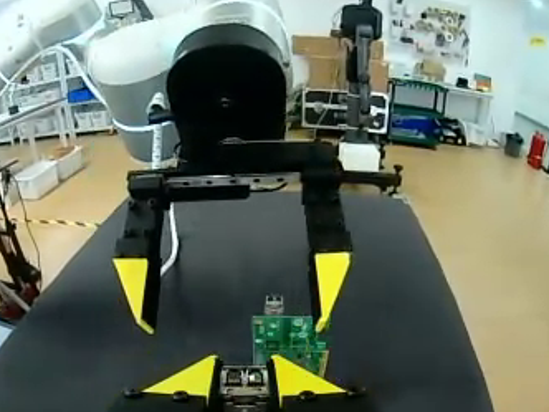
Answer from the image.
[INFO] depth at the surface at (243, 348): 41.8 centimetres
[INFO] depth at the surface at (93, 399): 32.6 centimetres
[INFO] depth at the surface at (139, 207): 19.8 centimetres
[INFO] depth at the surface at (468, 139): 381.7 centimetres
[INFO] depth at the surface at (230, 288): 52.5 centimetres
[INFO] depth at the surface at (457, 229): 212.6 centimetres
